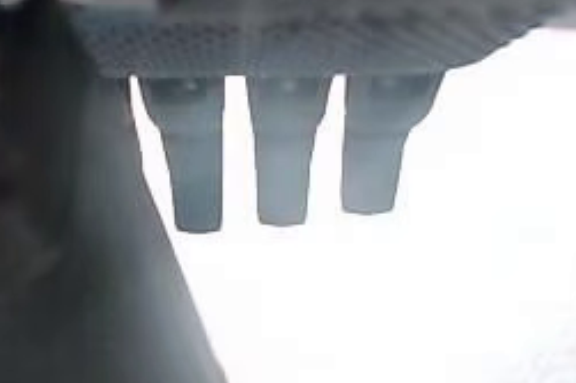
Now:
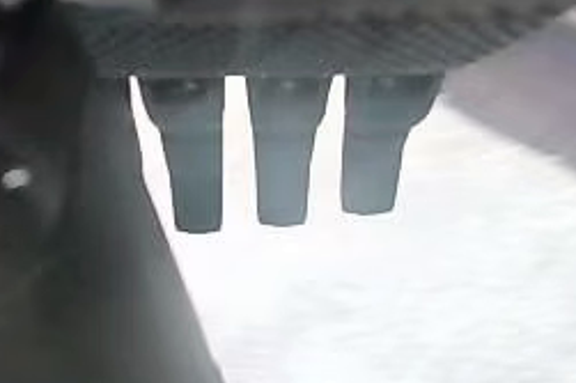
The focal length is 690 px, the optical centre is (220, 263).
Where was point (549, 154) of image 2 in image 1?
out of view
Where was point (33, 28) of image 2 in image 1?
on the gripper
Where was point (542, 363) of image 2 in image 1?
out of view
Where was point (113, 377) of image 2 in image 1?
on the gripper
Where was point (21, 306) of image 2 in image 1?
on the gripper
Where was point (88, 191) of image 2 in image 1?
on the gripper
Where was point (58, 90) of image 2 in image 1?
on the gripper
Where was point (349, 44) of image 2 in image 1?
on the gripper
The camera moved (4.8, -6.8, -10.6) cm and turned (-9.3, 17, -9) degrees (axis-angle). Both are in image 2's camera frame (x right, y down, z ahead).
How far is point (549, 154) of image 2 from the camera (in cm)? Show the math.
In image 1: out of view, so can't triangulate
Estimated depth ≈ 77.0 cm
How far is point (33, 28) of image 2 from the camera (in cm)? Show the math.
In image 1: it moves with the camera, so can't triangulate
Estimated depth ≈ 5.8 cm
